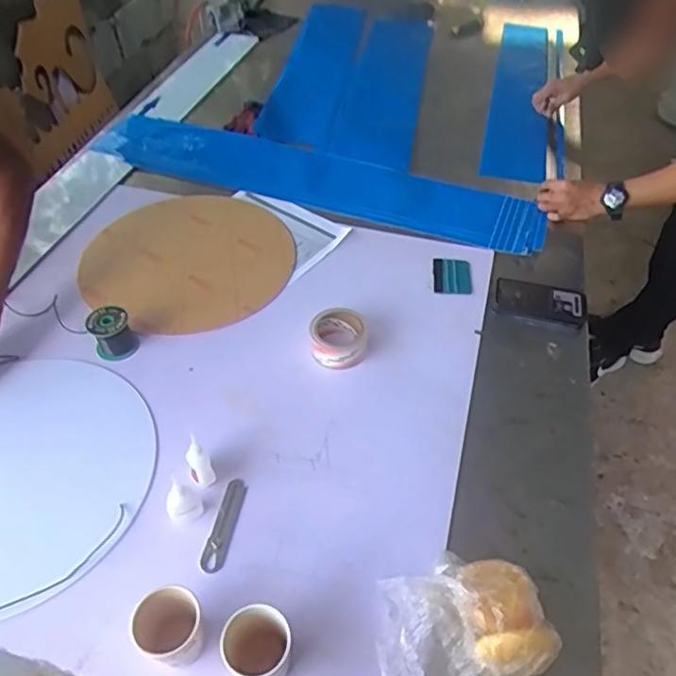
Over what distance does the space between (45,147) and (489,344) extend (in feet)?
7.001

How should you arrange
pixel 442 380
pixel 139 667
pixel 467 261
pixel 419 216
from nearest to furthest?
pixel 139 667 < pixel 442 380 < pixel 467 261 < pixel 419 216

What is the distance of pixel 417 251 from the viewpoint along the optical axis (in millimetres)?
1165

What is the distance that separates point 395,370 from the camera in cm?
101.4

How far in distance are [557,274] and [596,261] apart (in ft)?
3.765

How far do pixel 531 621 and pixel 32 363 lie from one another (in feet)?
2.895

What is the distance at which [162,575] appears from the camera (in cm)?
74.6

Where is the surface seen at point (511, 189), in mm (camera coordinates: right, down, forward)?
(395, -339, 1327)

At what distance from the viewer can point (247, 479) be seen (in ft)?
2.784

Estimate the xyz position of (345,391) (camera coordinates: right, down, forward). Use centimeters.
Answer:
(1.2, 8.8, 96.5)

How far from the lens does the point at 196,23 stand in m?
2.272

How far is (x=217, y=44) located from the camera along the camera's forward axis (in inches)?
68.14

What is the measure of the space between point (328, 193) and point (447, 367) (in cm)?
59.5

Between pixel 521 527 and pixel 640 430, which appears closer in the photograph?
pixel 521 527

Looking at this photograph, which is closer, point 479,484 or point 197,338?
point 479,484

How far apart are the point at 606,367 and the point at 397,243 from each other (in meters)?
1.048

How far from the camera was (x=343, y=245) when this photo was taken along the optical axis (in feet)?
3.887

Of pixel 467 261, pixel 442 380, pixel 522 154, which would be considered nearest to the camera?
pixel 442 380

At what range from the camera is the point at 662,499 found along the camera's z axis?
5.378 feet

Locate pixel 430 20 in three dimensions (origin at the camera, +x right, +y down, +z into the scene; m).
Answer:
(0.310, -1.070, 1.961)

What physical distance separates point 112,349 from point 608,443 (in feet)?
4.797

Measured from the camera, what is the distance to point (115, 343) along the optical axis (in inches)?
39.75
